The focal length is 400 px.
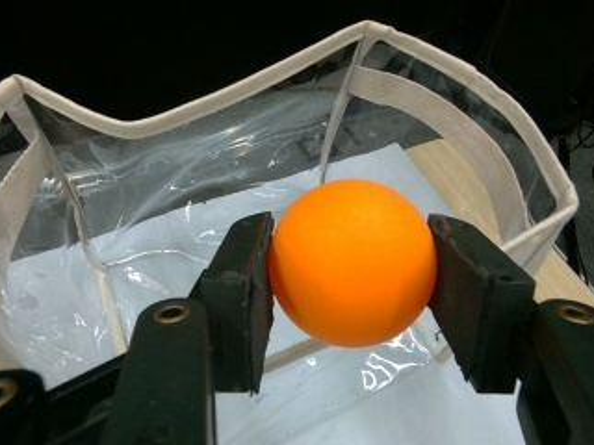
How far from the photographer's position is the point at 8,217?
0.213m

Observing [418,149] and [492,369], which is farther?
[418,149]

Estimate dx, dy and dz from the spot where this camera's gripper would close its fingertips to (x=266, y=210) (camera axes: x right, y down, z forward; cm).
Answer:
(-4.6, -1.9, 30.8)

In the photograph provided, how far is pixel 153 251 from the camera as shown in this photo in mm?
387

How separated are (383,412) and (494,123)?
0.236 m

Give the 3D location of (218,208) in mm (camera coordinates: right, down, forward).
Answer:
(-80, -14, 418)

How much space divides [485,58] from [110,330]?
141.1 centimetres

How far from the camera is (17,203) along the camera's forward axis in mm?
219

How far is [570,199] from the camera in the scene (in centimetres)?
18.5

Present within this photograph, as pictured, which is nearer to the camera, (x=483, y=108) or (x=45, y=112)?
(x=45, y=112)

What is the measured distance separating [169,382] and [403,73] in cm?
27.6

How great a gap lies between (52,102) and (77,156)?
0.065 m

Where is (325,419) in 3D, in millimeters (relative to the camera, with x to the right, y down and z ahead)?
(23, 156, 316)

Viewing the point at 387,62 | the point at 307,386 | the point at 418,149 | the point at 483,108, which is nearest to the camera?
the point at 483,108

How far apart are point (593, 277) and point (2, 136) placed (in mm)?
1396

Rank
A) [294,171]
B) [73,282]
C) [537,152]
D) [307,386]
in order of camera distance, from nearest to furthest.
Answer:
[537,152], [307,386], [73,282], [294,171]

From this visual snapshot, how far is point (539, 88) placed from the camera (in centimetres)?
132.8

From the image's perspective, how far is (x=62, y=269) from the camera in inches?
14.67

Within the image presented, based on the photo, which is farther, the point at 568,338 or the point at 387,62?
the point at 387,62

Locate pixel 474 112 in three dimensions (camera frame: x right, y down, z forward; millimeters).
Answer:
(119, -74, 265)

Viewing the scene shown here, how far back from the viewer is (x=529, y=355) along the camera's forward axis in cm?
6.7

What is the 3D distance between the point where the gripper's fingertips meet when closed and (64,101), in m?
0.167

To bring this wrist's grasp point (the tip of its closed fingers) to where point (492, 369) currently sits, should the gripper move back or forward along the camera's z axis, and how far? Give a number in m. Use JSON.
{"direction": "back", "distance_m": 0.040}

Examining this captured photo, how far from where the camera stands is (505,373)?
72 mm

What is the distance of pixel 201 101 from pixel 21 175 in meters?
0.105

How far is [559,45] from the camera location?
3.898ft

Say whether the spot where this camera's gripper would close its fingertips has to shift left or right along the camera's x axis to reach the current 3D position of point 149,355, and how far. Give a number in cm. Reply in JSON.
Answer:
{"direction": "left", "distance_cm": 3.6}
